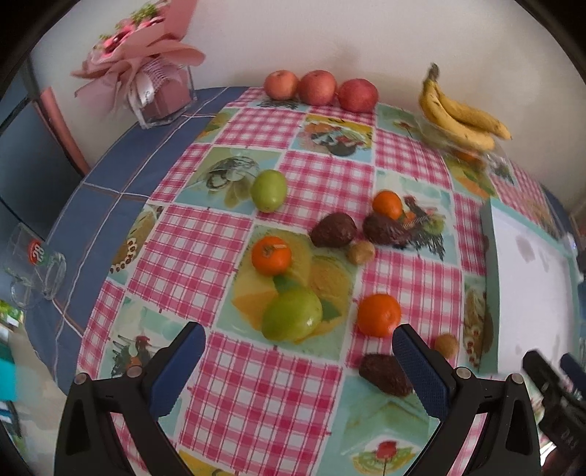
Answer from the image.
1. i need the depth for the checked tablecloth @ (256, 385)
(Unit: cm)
16.5 cm
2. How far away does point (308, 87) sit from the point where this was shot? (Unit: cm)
32.4 cm
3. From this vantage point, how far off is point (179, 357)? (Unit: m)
0.075 m
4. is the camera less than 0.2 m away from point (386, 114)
Nope
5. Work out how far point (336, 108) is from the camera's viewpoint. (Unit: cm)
36.2 cm
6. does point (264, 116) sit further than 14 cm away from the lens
Yep
